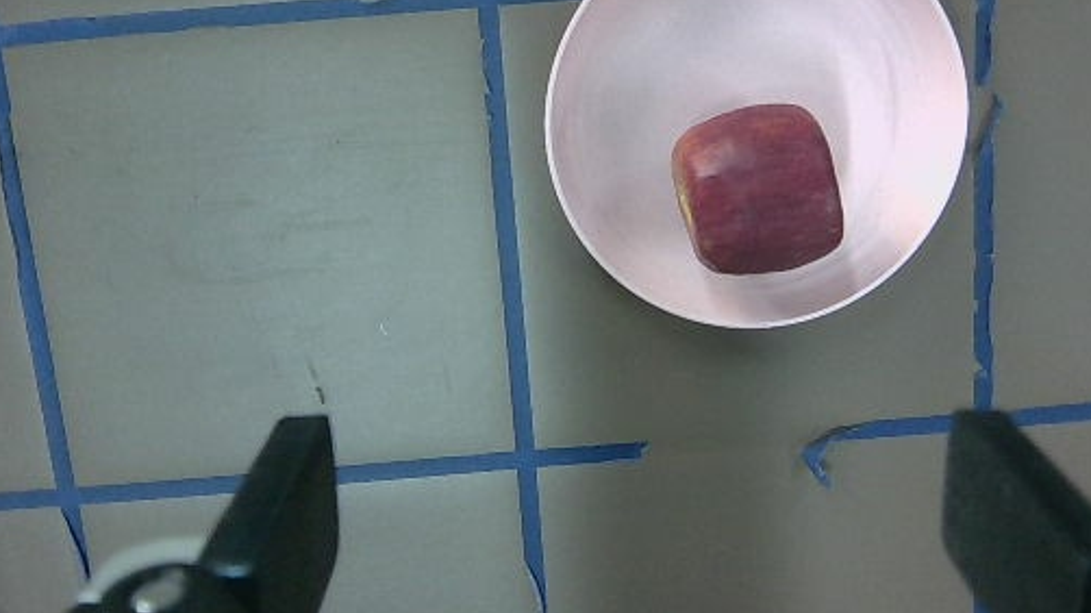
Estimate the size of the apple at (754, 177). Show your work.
Physical span ≈ 7.2 cm
Opposite edges: (737, 109), (778, 271)
Span in the image = √((778 - 737)² + (271 - 109)²) = 167 px
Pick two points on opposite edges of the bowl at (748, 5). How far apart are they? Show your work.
Physical span ≈ 19.5 cm
Opposite edges: (546, 116), (966, 116)
Span in the image = 966 - 546 = 420 px
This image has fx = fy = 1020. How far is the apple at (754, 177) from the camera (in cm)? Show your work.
Distance from the camera = focal length · physical span / span in the image = 1020 · 7.2 / 167 = 44.0 cm
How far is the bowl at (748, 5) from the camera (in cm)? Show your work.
Distance from the camera = focal length · physical span / span in the image = 1020 · 19.5 / 420 = 47.4 cm
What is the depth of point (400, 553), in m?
0.53
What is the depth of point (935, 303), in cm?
51.6
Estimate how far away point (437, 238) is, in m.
0.50
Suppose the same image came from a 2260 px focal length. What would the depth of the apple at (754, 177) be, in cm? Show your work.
Distance from the camera = focal length · physical span / span in the image = 2260 · 7.2 / 167 = 97.4 cm
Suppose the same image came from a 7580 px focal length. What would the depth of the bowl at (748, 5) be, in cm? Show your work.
Distance from the camera = focal length · physical span / span in the image = 7580 · 19.5 / 420 = 351.9 cm
